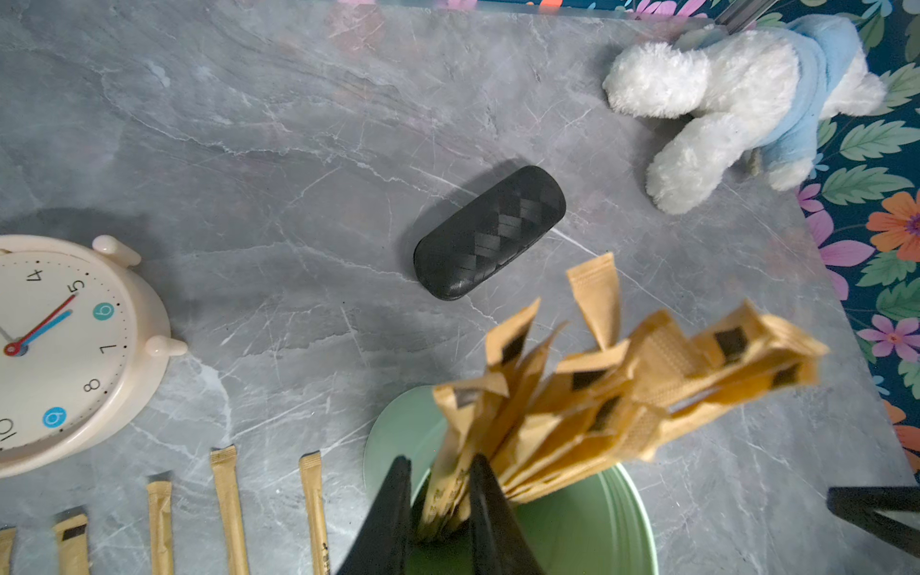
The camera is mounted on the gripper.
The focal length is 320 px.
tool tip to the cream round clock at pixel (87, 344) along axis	9.5 centimetres
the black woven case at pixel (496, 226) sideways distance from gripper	right: 4.3 centimetres
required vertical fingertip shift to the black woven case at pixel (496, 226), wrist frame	up: 0.9 centimetres
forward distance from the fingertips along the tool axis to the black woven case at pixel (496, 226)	20.2 centimetres
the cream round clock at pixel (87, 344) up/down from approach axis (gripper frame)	down: 2.6 centimetres
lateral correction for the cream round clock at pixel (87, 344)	left
